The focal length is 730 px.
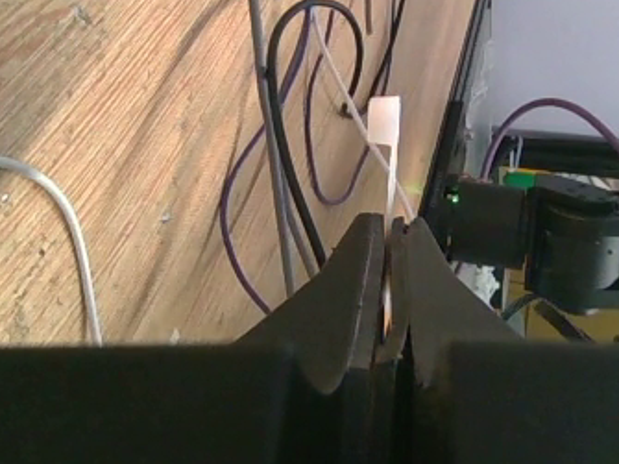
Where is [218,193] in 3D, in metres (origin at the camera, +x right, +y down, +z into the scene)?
(-0.026, -0.012, 0.214)

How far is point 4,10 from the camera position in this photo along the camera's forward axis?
0.13 metres

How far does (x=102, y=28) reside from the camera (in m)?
0.15

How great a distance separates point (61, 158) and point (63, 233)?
0.61 inches

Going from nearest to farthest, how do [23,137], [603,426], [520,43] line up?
[603,426] → [23,137] → [520,43]

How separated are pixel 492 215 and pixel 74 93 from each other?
16.23 inches

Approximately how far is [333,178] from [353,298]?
0.22m

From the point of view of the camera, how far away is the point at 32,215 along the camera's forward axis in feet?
0.47

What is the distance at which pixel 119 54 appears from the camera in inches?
6.24

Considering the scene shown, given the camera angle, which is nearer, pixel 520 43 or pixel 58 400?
pixel 58 400

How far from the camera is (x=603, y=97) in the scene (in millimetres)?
804

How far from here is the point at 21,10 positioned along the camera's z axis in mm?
130

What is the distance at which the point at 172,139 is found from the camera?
7.28 inches

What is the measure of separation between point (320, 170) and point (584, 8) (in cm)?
54.4

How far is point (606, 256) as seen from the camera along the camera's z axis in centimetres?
47.7

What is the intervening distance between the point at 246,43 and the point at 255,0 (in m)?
0.01

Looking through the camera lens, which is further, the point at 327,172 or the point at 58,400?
the point at 327,172

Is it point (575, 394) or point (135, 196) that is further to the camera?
point (135, 196)

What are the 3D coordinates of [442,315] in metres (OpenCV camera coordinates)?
(0.017, 0.010, 0.091)

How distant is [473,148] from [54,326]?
56.9cm

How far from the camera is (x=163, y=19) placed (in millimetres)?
172

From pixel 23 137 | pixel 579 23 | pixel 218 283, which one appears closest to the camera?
pixel 23 137

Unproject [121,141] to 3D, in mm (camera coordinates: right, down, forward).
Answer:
(-42, -20, 165)
